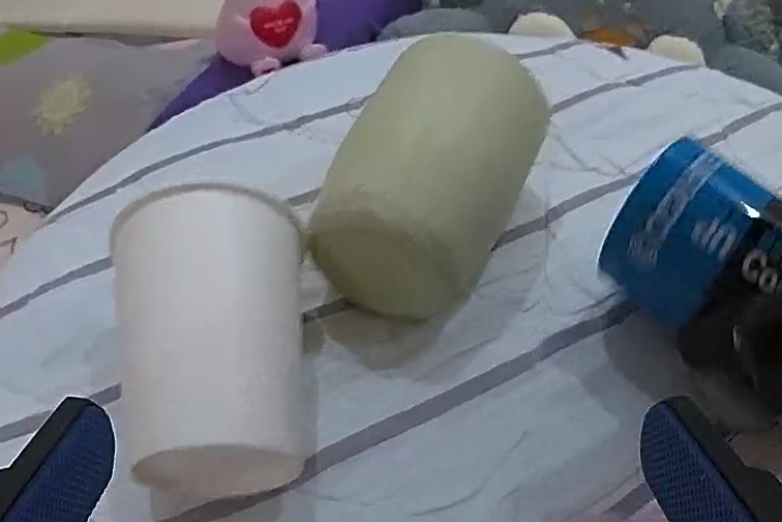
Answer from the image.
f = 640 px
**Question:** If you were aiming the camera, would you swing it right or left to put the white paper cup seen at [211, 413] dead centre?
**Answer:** left

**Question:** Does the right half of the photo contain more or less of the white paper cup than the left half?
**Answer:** less

